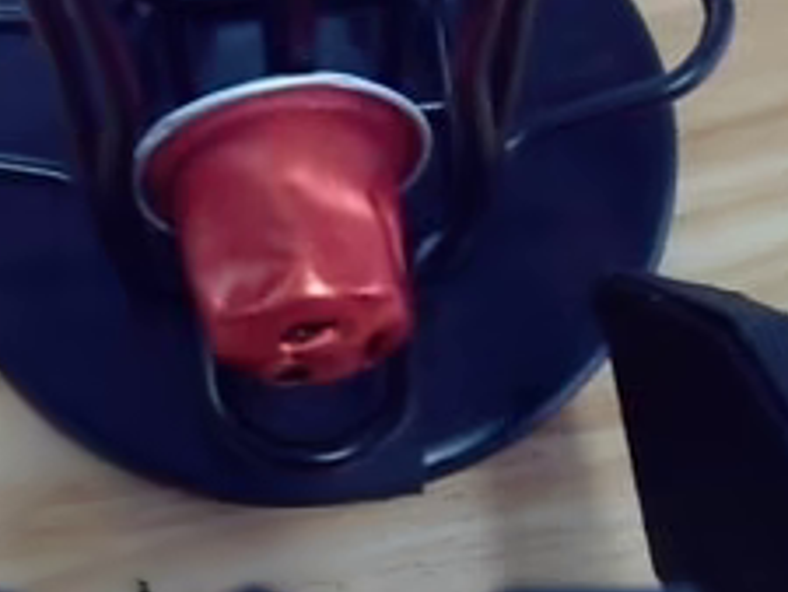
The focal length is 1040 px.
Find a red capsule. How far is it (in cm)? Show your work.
Pixel: (285, 243)
Endpoints: (283, 78), (283, 383)
Size in the image = 383 - 78 = 305 px
Actual size ≈ 3.4 cm
Depth = focal length * actual size / size in the image = 1040 * 3.4 / 305 = 11.6 cm
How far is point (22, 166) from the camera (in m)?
0.139
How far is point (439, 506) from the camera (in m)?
0.143
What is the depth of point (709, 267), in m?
0.152
